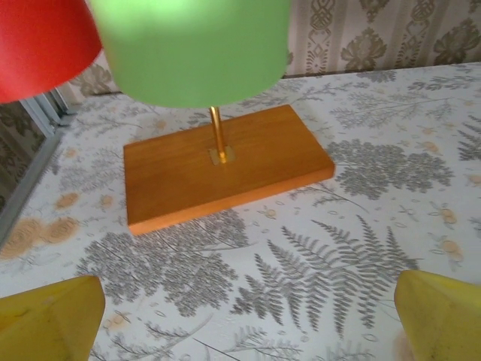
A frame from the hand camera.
Could you work out how far sideways the hand needs to shift to line up with the orange wooden block seen at x=176, y=186 in cm?

7.0 cm left

From the tips of the fingers, how far forward along the approach axis is the orange wooden block seen at x=176, y=186 in cm?

19.6 cm

